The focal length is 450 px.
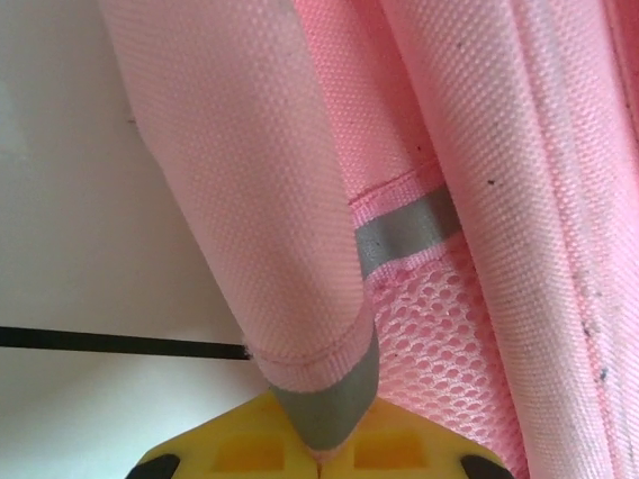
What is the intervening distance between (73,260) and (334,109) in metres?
0.063

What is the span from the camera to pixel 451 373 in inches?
3.68

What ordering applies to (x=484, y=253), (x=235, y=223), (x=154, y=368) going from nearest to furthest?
(x=235, y=223)
(x=484, y=253)
(x=154, y=368)

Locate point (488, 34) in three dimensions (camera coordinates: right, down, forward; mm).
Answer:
(26, -32, 69)

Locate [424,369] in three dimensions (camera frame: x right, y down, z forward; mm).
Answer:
(22, 27, 93)

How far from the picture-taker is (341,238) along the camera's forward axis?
0.064 m

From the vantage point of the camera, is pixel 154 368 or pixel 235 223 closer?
pixel 235 223

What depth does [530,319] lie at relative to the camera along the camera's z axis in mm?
85

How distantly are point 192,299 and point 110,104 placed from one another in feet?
0.162

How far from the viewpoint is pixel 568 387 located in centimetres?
8.8

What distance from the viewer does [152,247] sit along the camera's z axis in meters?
0.104

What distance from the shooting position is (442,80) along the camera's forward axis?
74mm

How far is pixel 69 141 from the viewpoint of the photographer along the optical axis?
0.302 ft

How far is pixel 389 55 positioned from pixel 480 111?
0.067 ft

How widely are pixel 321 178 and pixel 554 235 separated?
46 millimetres

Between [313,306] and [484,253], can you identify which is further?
[484,253]

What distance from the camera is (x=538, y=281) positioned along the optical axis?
0.082 metres
